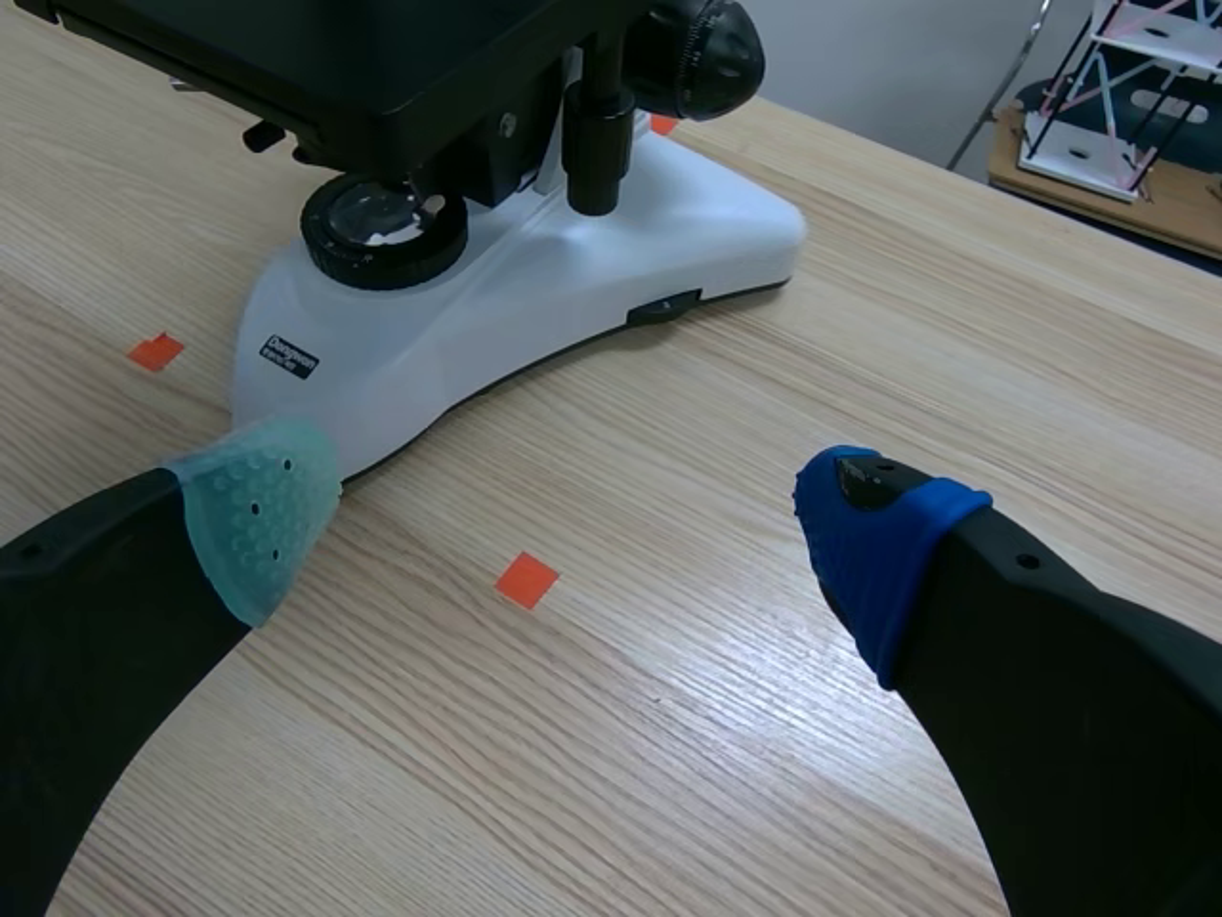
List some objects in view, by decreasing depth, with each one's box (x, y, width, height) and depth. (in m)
- red tape square: [128, 332, 57, 41]; 0.354 m
- white microscope: [17, 0, 789, 478]; 0.327 m
- red tape square: [496, 552, 63, 57]; 0.309 m

